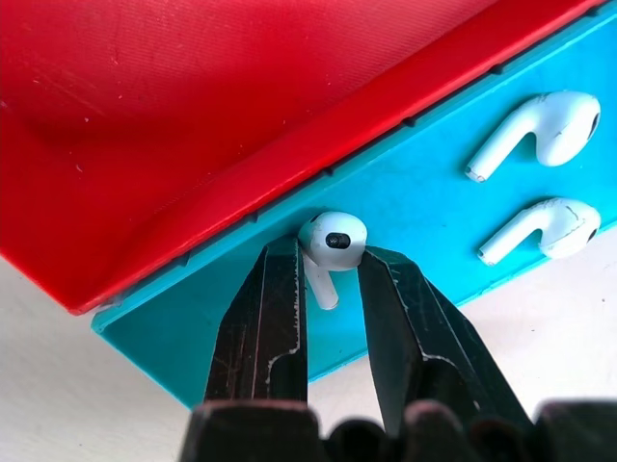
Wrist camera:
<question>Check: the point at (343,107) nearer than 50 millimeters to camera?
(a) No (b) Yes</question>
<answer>(a) No</answer>
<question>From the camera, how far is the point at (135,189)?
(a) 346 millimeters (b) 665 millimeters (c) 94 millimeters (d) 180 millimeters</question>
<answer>(c) 94 millimeters</answer>
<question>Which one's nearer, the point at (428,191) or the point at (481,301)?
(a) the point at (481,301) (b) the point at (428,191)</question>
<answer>(b) the point at (428,191)</answer>
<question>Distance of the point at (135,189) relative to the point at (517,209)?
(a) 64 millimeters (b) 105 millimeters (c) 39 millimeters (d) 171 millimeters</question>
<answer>(b) 105 millimeters</answer>
